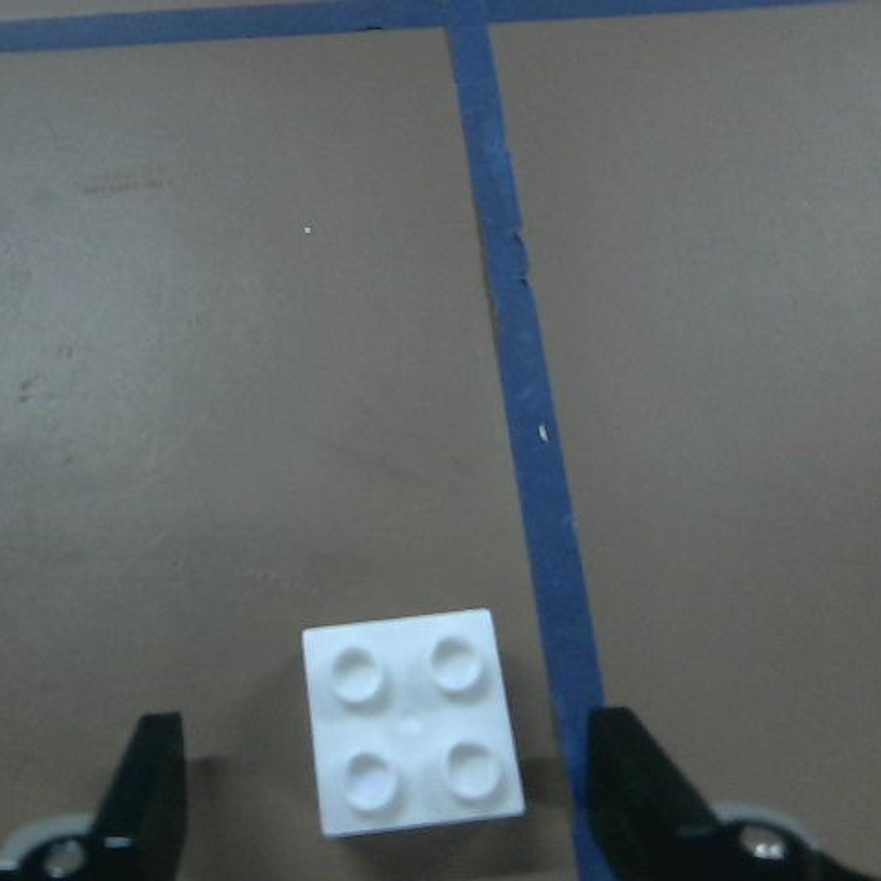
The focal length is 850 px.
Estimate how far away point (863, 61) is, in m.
0.203
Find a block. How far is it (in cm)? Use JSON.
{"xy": [412, 725], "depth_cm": 13.5}
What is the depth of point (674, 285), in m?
0.184
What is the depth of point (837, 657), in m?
0.158
